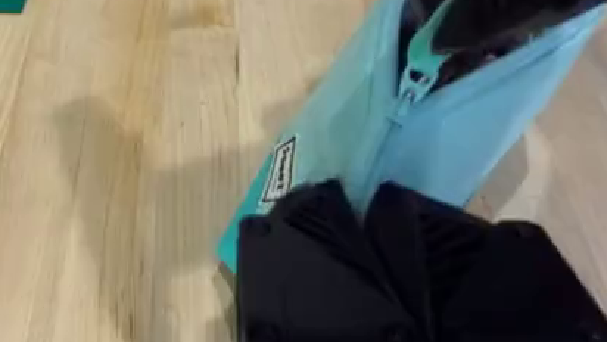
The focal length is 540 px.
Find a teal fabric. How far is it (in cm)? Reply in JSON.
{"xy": [433, 149], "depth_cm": 20.5}
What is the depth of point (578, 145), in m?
0.317
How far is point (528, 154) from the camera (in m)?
0.313
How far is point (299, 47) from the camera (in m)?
0.355
